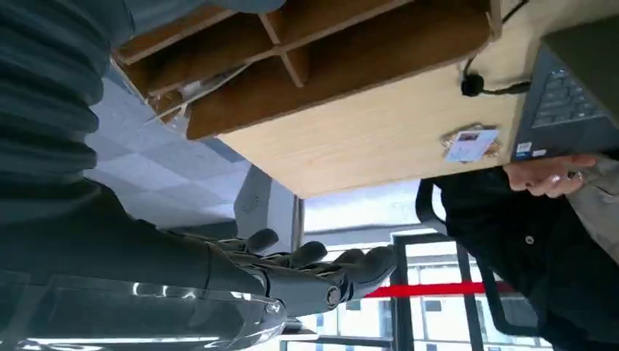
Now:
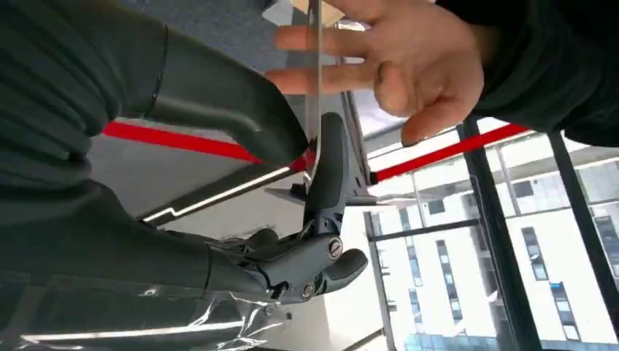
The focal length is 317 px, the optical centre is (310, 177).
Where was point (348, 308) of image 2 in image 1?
out of view
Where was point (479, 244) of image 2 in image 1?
out of view
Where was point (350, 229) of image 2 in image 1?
hidden
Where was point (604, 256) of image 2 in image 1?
out of view
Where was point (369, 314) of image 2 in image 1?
out of view
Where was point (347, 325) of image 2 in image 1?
out of view
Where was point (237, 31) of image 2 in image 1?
hidden
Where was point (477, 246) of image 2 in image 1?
out of view
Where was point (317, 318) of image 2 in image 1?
out of view
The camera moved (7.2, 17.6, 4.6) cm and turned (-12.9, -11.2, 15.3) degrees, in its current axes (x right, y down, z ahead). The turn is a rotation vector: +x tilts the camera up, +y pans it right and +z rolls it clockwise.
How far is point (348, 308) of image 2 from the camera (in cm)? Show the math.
Same point in image 1: out of view, so can't triangulate
Depth ≈ 328.4 cm
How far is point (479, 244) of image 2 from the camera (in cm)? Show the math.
Same point in image 1: out of view, so can't triangulate
Depth ≈ 326.7 cm
